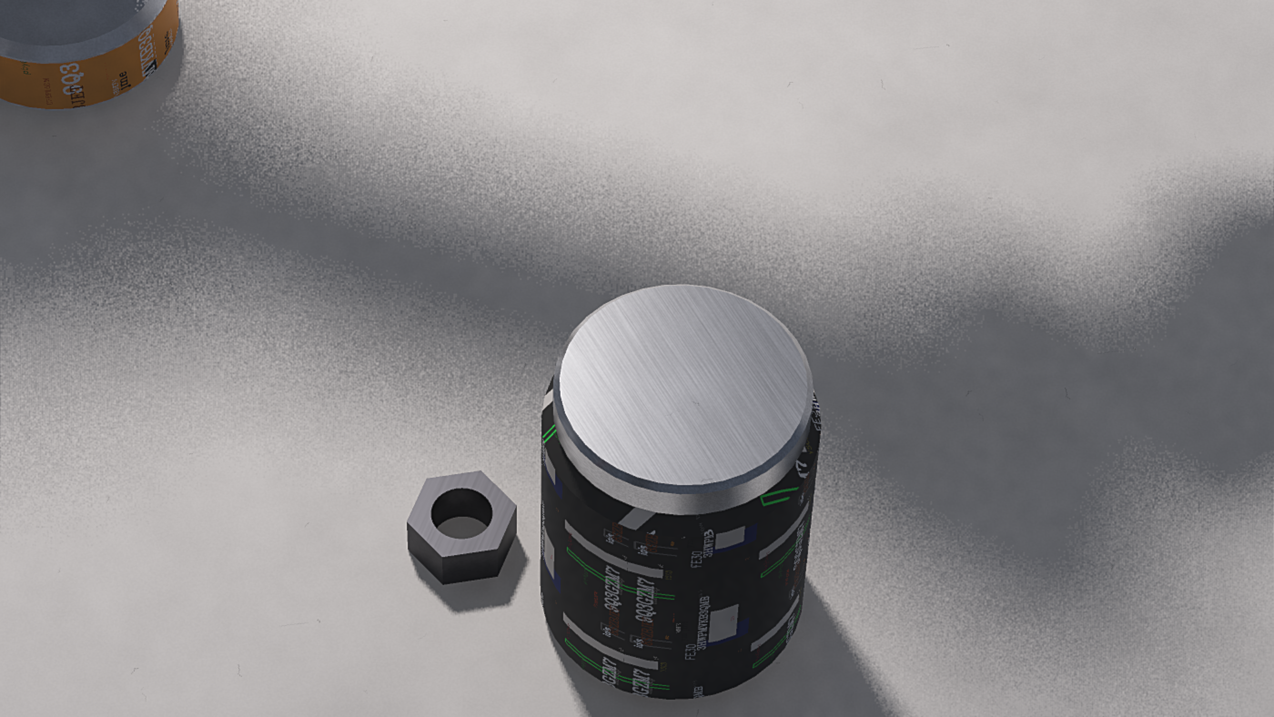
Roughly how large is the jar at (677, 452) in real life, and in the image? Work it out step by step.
Real size ≈ 13.9 cm
Opposite edges: (652, 697), (695, 286)
Size in pixels = √((695 - 652)² + (697 - 286)²) = 413 px
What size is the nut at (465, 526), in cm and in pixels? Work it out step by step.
Real size ≈ 3.6 cm
Opposite edges: (407, 535), (516, 519)
Size in pixels = √((516 - 407)² + (535 - 519)²) = 110 px
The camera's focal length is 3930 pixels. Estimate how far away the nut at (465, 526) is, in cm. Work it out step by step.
Depth = focal length × real size / size in pixels = 3930 × 3.6 / 110 = 128.6 cm
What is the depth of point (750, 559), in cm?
121.9
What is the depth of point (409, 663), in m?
1.287
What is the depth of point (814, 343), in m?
1.370
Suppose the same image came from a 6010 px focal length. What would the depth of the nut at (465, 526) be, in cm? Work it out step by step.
Depth = focal length × real size / size in pixels = 6010 × 3.6 / 110 = 196.7 cm
